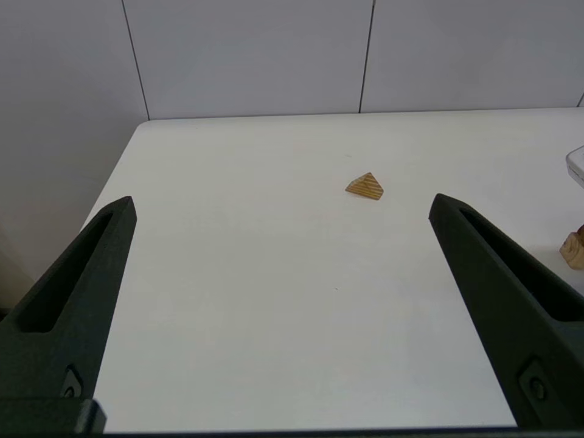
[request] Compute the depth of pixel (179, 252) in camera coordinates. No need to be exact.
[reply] approximately 18 in
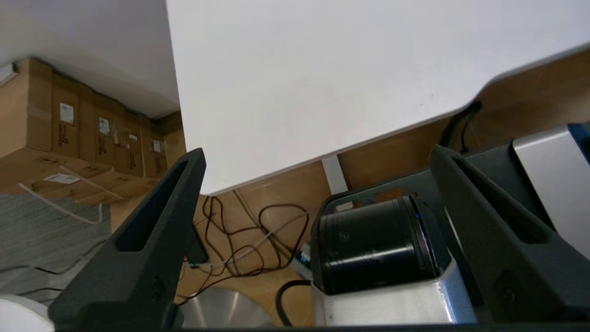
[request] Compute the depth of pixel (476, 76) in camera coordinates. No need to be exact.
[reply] approximately 14 in
